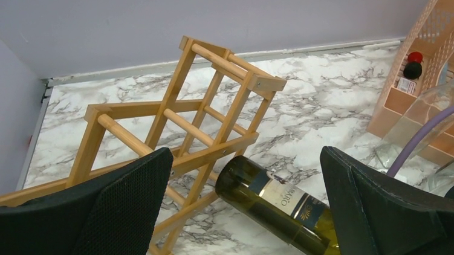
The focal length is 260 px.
Operator: Can you say whether the gripper must move left to come in line with the bottle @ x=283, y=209, which is not moving?
[a] Yes
[b] No
Robot: b
Operator: For moving the bottle to the wooden wine rack @ x=257, y=82, state the direction in the image: up or down.
[a] down
[b] up
Robot: b
Operator: would the gripper's fingertips end up beyond the bottle after going 1.1 inches forward?
[a] Yes
[b] No
Robot: b
